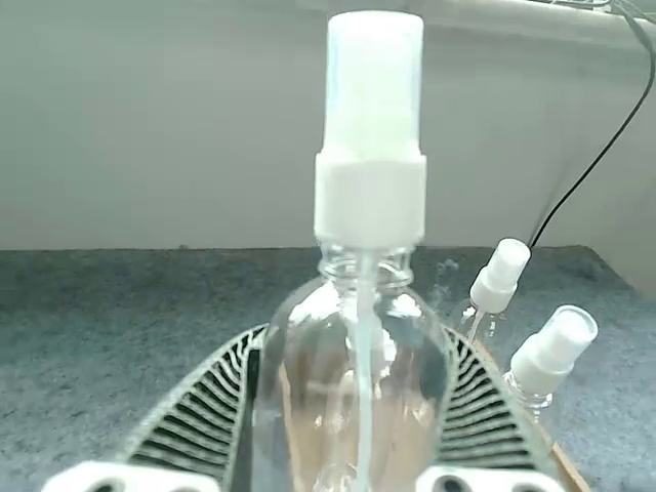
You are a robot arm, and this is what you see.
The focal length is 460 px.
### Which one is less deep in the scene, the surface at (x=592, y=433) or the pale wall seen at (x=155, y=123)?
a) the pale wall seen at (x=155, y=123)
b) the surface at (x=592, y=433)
b

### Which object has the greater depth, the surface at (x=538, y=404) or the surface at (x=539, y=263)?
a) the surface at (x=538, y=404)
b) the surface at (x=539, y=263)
b

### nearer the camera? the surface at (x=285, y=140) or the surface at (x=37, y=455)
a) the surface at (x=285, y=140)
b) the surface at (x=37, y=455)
b

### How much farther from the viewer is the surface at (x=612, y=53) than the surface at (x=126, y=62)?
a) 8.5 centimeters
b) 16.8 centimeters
a

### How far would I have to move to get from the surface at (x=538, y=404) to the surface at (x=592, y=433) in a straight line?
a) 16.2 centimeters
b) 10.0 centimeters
a

